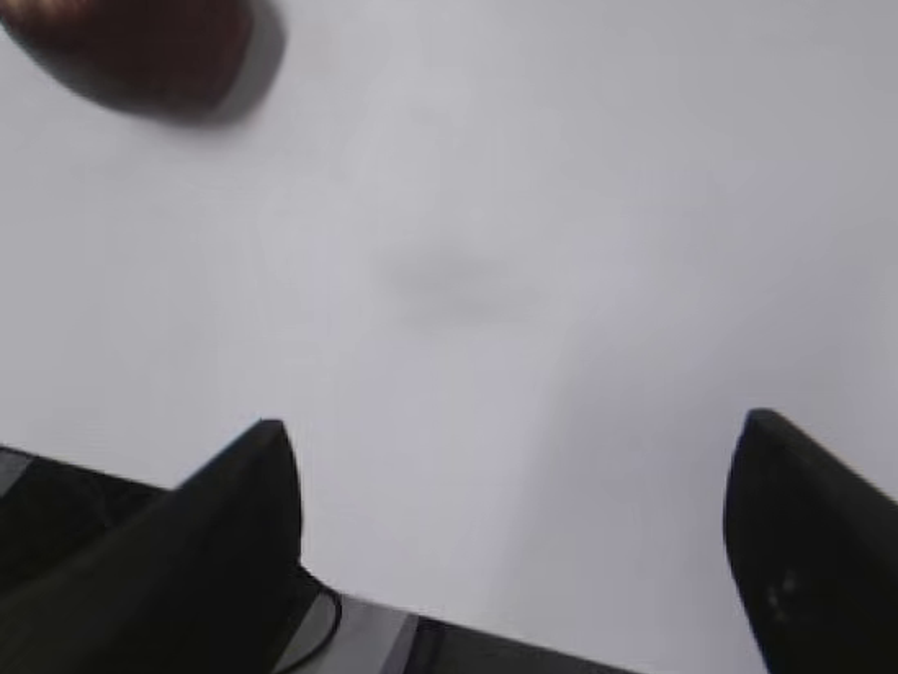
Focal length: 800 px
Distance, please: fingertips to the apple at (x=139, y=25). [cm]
21.0
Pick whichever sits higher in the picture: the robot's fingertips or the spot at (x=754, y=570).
the robot's fingertips
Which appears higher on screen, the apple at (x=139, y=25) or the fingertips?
the apple at (x=139, y=25)
